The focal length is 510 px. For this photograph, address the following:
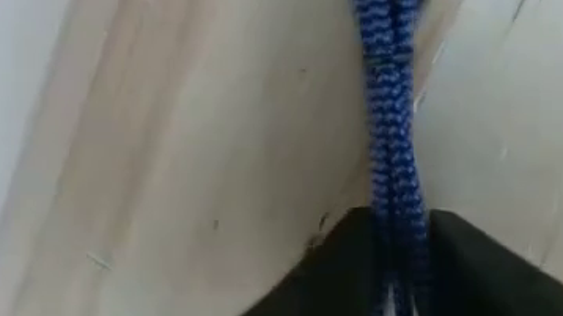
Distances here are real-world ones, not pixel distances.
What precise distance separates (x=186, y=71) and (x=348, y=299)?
56mm

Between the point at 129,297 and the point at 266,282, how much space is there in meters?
0.028

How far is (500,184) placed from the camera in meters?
0.097

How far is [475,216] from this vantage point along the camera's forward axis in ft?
0.323

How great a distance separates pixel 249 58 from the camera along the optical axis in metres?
0.100

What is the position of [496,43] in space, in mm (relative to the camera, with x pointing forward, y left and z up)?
(93, -41, 22)

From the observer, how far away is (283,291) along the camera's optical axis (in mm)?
71

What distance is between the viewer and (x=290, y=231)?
0.342 feet

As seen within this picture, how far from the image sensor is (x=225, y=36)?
0.100 meters

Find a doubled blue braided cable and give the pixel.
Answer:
(390, 104)

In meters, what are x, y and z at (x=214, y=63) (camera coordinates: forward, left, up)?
(0.101, 0.012, 0.018)

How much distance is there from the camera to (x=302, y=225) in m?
0.104

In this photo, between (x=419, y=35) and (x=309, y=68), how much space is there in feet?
0.072

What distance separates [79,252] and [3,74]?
0.038 meters

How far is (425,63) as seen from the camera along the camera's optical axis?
0.314 feet
